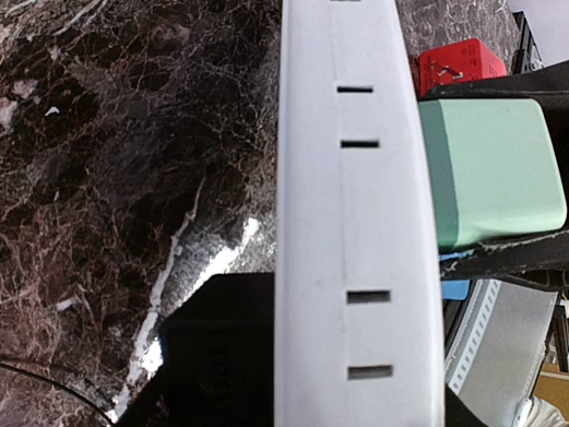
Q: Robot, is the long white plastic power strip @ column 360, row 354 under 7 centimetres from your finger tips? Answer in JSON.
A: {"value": true}
